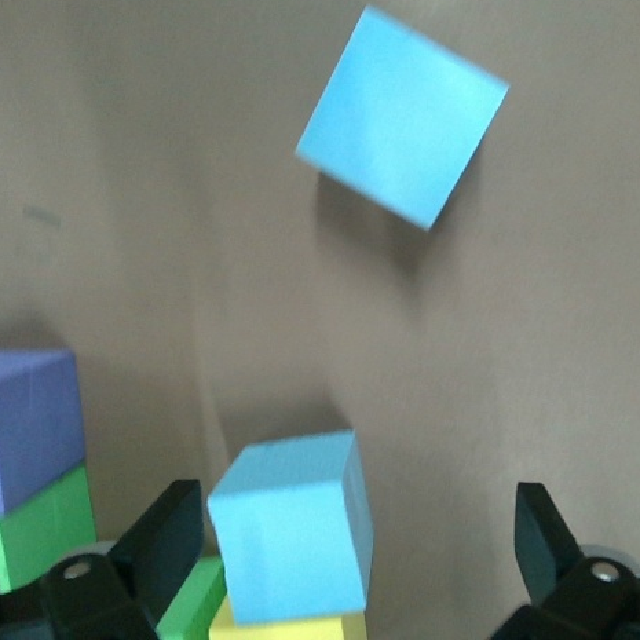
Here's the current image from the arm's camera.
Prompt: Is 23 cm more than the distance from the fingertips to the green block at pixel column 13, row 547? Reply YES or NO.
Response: YES

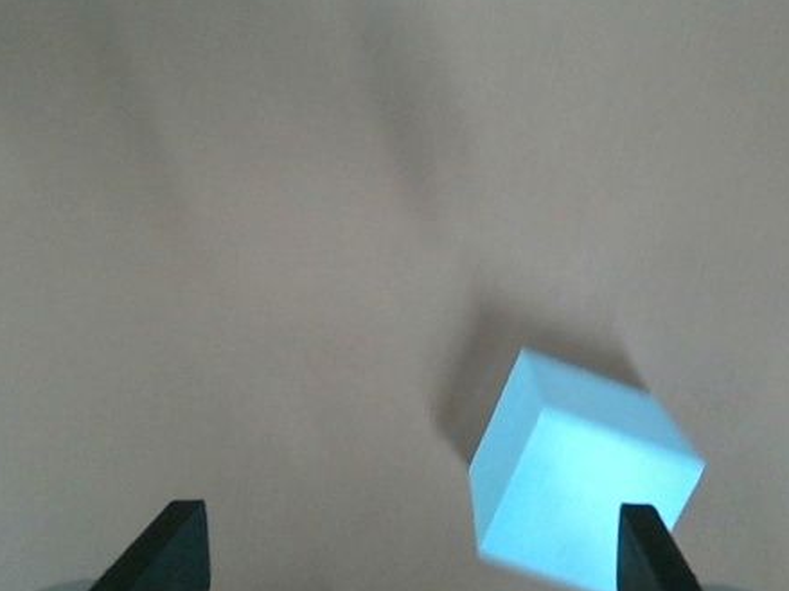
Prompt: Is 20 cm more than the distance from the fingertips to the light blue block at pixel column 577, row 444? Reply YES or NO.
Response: YES

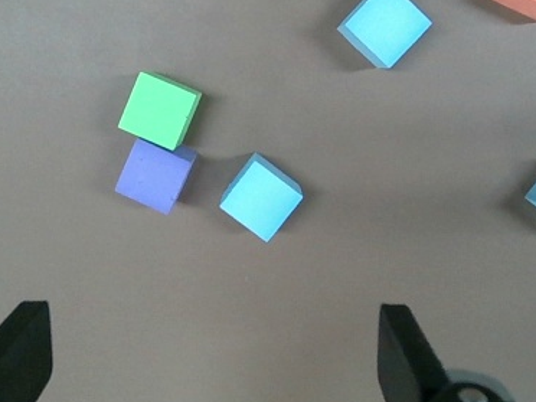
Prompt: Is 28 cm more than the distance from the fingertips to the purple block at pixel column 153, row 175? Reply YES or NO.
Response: NO

